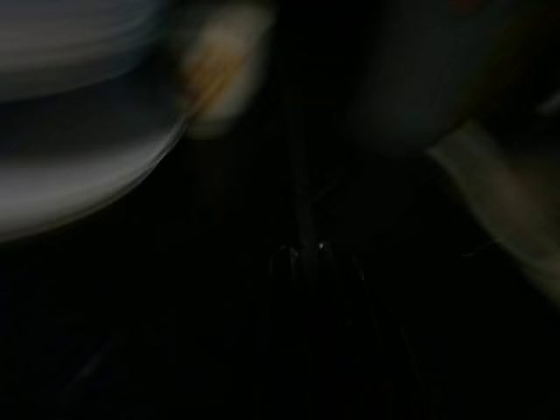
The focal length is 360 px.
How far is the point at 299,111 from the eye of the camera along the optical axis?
13.2 centimetres

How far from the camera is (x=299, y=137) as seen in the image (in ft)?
0.417
